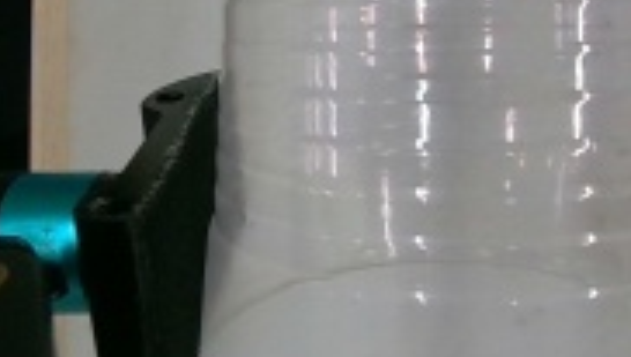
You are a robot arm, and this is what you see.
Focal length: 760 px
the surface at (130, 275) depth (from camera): 7 cm
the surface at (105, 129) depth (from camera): 21 cm
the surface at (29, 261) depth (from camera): 7 cm
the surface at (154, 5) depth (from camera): 21 cm
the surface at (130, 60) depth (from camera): 21 cm
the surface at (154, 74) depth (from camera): 21 cm
